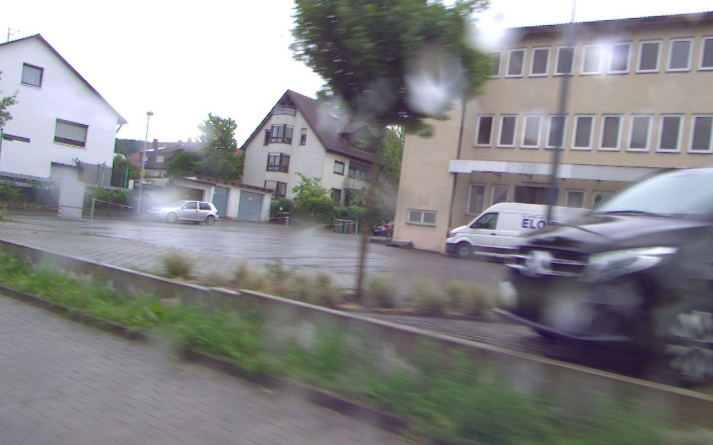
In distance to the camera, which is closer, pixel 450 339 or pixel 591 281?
pixel 591 281

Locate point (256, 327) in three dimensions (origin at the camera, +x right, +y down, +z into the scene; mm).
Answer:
(-994, 1024, 5623)

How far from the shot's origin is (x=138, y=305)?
6.57 m

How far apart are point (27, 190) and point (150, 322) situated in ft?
97.3

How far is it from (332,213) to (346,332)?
139 feet

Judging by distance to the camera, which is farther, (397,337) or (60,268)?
(60,268)

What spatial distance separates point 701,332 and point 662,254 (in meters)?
0.64

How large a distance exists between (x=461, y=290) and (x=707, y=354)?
3755 millimetres

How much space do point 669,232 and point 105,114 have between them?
40.5 metres

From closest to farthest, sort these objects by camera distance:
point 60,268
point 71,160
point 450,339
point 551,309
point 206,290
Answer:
point 551,309, point 450,339, point 206,290, point 60,268, point 71,160

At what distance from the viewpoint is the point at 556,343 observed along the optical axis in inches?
200

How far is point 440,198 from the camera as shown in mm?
26424

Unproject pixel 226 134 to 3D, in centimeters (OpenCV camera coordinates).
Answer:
(-1312, -862, 5827)

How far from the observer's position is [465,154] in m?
26.8

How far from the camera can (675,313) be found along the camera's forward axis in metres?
3.67

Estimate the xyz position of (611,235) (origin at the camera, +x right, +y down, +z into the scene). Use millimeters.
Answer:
(1958, 90, 3971)

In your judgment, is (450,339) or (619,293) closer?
(619,293)

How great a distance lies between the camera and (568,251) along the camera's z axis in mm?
4149

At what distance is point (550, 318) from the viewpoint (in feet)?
14.0

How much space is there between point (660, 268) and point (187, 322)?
4.40 metres

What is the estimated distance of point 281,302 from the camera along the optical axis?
5.55 meters

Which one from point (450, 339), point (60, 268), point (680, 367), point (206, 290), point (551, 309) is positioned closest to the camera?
point (680, 367)

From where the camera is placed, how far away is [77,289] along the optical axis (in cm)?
747
